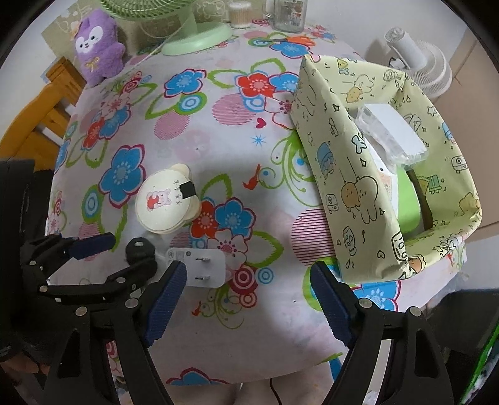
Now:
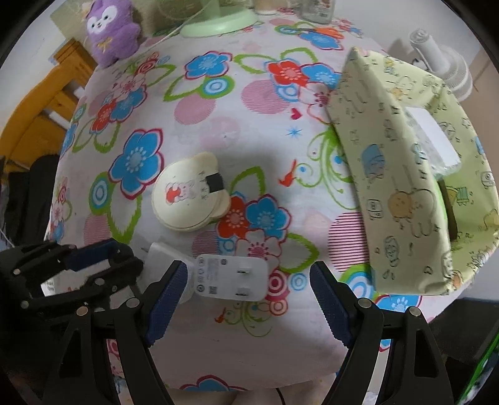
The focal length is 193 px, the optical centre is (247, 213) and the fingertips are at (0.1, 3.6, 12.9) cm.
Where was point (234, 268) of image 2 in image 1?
[196, 259]
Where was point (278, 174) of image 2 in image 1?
[243, 179]
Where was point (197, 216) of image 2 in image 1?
[173, 219]
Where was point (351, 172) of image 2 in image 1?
[312, 171]
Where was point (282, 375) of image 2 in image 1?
[259, 367]
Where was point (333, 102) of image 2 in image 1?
[294, 108]
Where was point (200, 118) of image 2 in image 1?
[176, 133]
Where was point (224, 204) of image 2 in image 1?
[195, 208]
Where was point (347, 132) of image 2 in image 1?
[305, 135]
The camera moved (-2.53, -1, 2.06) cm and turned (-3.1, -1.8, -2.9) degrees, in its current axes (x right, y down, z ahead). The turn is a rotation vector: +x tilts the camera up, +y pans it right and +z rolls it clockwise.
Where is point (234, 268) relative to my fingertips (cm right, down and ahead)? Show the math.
In image 1: (196, 259)
Lens distortion: too large to triangulate
Depth by eye ~ 11.3 cm
Right of the camera ~ -0.8 cm
Down from the camera ~ 3.4 cm
From the fingertips = (right, down, depth) - fingertips = (-0.8, 3.4, 11.3) - (0.1, 3.6, 12.9) = (-0.9, -0.2, -1.6) cm
Would the fingertips close on that exact spot? yes
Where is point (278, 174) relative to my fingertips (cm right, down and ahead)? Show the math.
In image 1: (243, 179)
Lens distortion: small
Without the rotation = (243, 179) rotated by (3.1, 1.8, 2.9) degrees = (251, 168)
Disparity in x = 251 - 278 = -27 px
Pixels from centre = 251 - 247 = 4 px
Depth = (focal length * move right - pixels from centre * move ahead) / disparity = (193 * (-2.53) - 4 * 2.06) / (-27) = (-488.29 - 8.24) / (-27) = -496.53 / (-27) = 18.4 cm
Right of the camera = (x - centre x) * depth / focal length = (278 - 247) * 18.4 / 193 = 3.0 cm
Down from the camera = (y - centre y) * depth / focal length = (174 - 213) * 18.4 / 193 = -3.7 cm
From the fingertips = (right, down, depth) - fingertips = (3.0, -3.7, 18.4) - (0.1, 3.6, 12.9) = (2.9, -7.3, 5.5) cm
Would the fingertips close on that exact spot? no
